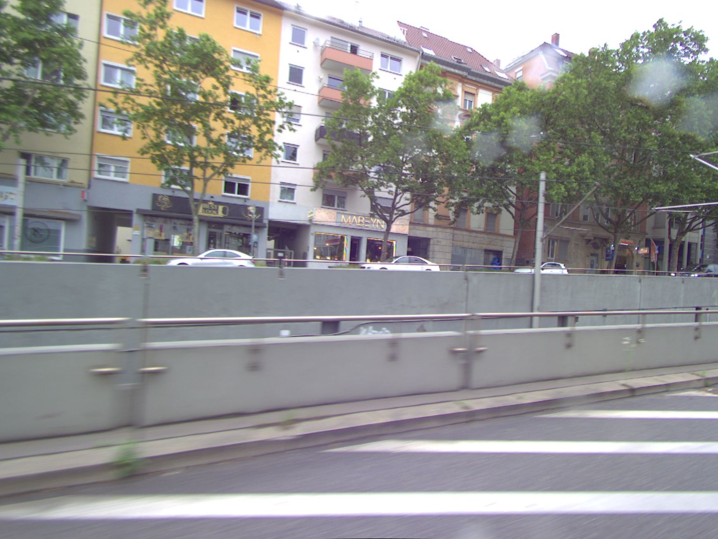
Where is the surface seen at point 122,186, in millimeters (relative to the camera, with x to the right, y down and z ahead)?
(-14772, -4994, 28492)

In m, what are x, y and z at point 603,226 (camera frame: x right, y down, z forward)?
(21.71, -3.69, 38.15)

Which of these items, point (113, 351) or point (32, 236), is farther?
point (32, 236)

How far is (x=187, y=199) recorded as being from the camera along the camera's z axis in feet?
97.7

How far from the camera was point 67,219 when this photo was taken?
27415 mm

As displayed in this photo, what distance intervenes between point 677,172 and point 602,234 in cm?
1169

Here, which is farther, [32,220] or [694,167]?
[694,167]

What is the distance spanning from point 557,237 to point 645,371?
39.1m

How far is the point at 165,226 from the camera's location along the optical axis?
109ft

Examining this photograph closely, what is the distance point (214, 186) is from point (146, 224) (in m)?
4.82

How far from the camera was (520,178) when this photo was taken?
1109 inches

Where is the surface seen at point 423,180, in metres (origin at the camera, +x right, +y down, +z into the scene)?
(4.58, -6.01, 31.12)

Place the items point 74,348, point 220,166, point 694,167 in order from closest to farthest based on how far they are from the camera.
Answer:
point 74,348, point 220,166, point 694,167

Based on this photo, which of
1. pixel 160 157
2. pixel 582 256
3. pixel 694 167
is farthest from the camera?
pixel 582 256

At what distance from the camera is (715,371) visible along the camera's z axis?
21.5ft

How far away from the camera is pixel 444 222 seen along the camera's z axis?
37.1m

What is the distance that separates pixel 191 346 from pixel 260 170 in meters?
21.7

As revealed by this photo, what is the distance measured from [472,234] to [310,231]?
14.6 m

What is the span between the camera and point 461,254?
3792cm

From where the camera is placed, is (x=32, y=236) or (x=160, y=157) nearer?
(x=160, y=157)

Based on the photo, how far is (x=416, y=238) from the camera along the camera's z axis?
39151mm

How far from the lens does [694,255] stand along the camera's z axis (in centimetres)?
5023

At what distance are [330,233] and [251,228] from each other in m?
12.9
